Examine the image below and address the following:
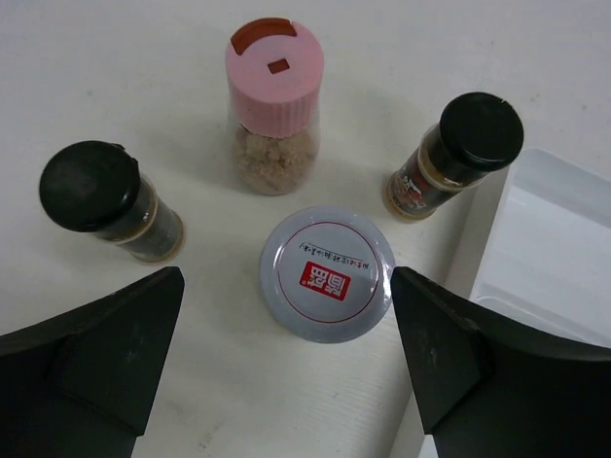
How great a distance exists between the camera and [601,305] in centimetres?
27.3

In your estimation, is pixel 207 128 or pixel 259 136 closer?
pixel 259 136

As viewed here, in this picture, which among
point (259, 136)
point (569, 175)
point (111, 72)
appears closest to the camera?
point (259, 136)

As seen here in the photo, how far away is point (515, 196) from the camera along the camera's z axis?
28.7 centimetres

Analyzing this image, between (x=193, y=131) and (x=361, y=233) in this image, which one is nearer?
(x=361, y=233)

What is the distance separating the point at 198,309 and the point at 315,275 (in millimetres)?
115

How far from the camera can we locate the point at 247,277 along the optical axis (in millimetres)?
256

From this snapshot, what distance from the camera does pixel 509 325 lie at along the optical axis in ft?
0.285

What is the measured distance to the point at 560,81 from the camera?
31.9 centimetres

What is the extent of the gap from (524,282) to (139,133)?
0.976 ft

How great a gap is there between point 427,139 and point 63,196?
0.175m

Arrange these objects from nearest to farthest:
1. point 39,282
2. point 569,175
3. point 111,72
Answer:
point 39,282, point 569,175, point 111,72

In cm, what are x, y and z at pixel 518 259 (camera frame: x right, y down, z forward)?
(15.4, 2.2, 27.5)

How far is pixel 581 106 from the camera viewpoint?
1.032ft

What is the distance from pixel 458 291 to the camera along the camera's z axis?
0.790 ft

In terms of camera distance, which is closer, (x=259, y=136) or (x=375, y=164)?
(x=259, y=136)

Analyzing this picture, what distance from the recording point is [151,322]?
4.68 inches

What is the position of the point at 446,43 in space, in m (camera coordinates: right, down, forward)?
(0.117, -0.154, 0.317)

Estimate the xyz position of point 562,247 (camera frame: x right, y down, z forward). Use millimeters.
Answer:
(190, 14, 281)

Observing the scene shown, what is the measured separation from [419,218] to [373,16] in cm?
17.8

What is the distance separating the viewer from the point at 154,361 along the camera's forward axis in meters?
0.121

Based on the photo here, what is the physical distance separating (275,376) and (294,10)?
283 mm

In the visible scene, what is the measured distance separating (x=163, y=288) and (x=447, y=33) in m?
0.313
